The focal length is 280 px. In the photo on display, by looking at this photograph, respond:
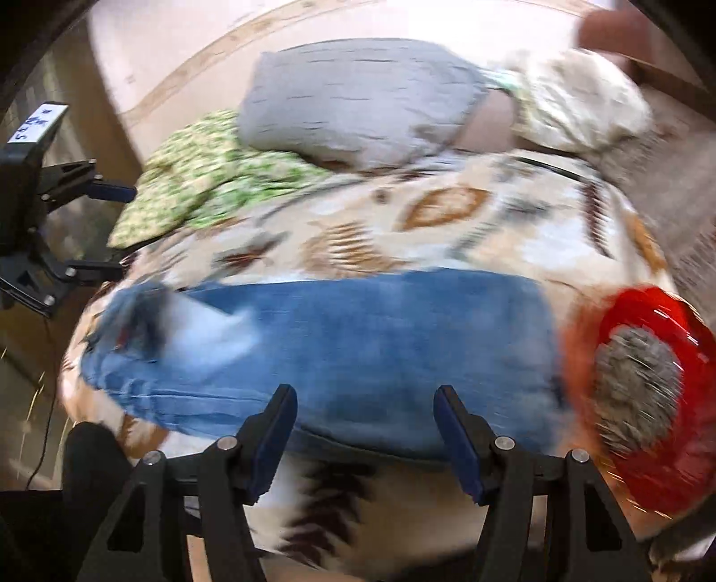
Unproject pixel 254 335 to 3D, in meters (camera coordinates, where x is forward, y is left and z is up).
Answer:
(0.257, 0.107, -0.020)

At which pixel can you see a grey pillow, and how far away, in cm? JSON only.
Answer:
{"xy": [353, 98], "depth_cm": 42.0}

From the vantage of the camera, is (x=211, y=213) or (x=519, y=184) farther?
(x=211, y=213)

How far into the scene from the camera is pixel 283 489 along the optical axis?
0.584 feet

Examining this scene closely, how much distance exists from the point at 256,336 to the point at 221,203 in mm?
439

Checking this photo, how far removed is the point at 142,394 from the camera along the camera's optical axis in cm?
22.6

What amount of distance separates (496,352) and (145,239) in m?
0.825

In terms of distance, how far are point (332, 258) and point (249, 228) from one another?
0.235 metres

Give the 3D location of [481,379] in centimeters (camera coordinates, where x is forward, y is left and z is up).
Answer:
(18.1, -8.6, -4.6)

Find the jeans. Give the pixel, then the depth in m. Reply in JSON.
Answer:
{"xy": [358, 340], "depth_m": 0.227}

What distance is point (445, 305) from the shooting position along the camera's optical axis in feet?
0.703

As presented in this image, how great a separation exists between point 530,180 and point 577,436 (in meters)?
0.424

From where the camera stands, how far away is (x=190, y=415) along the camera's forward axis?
221 mm

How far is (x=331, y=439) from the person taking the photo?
7.13 inches

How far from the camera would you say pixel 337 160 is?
1.710 ft

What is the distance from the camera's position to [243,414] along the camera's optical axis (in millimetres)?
211

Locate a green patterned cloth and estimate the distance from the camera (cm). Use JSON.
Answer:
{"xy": [210, 175], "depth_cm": 50.8}

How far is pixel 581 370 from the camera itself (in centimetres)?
17.3

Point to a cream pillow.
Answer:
[577,103]

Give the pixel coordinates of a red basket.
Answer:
(662, 403)

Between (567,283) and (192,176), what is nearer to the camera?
(567,283)

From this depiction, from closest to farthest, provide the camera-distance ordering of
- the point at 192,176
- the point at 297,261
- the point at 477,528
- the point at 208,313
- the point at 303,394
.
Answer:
the point at 477,528 → the point at 303,394 → the point at 208,313 → the point at 297,261 → the point at 192,176
